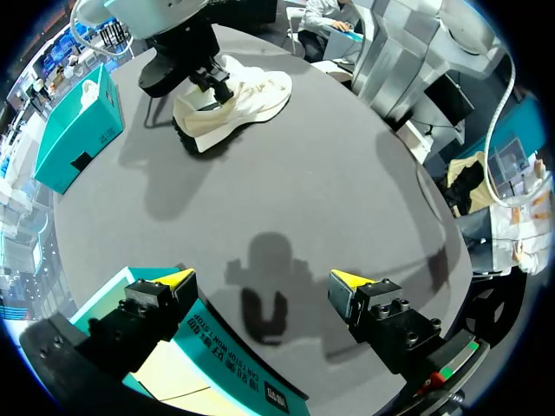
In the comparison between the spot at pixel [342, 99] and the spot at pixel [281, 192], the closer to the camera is the spot at pixel [281, 192].
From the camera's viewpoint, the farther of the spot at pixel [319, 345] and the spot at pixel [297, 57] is the spot at pixel [297, 57].
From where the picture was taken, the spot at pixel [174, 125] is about 281 millimetres away.
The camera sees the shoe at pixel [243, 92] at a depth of 287 millimetres.
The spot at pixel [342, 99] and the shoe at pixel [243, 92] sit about 302 millimetres from each other.
